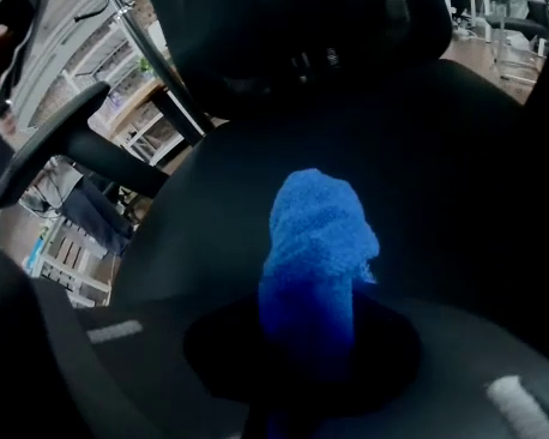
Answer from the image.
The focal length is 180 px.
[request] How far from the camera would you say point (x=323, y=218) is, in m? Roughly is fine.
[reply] About 0.08 m.
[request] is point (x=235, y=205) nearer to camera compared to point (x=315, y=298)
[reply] No.
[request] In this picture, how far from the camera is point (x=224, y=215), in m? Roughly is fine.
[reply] About 0.19 m.
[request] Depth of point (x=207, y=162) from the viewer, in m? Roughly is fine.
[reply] About 0.28 m.
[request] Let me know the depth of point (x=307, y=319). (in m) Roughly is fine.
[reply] About 0.07 m.
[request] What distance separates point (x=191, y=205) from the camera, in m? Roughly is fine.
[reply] About 0.23 m.
